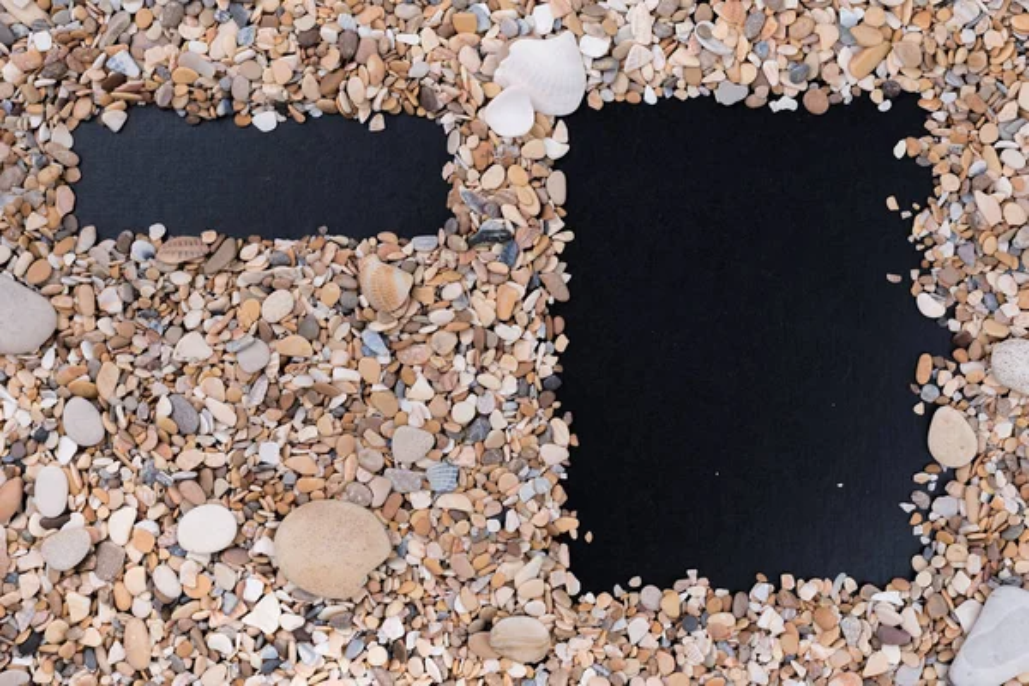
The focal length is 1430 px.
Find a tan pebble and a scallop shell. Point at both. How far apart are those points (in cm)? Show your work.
Tan pebble: at (520, 638), depth ≈ 58.7 cm
Scallop shell: at (546, 72), depth ≈ 59.1 cm
Difference in the image plane ≈ 23.4 cm
Depth difference = 59.1 - 58.7 = 0.4 cm
Straight-line distance = √(difference in the image plane² + depth difference²) = √(23.4² + 0.4²) = 23.4 cm
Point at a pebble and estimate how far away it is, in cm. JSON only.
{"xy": [330, 547], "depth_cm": 57.8}
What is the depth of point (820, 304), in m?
0.61
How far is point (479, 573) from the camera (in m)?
0.59
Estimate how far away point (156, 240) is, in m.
0.59
